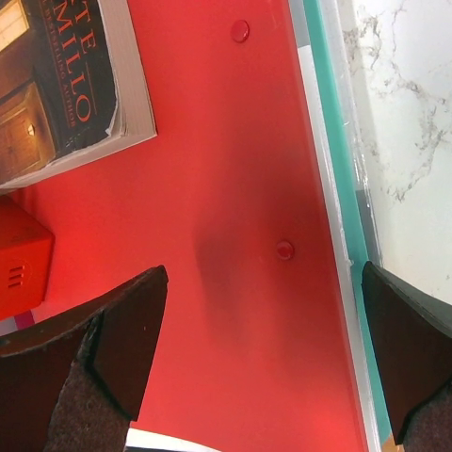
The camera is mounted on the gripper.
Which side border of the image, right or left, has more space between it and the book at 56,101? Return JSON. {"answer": "right"}
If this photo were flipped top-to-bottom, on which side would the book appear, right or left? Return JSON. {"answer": "left"}
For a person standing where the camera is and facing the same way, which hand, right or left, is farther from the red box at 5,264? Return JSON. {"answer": "right"}
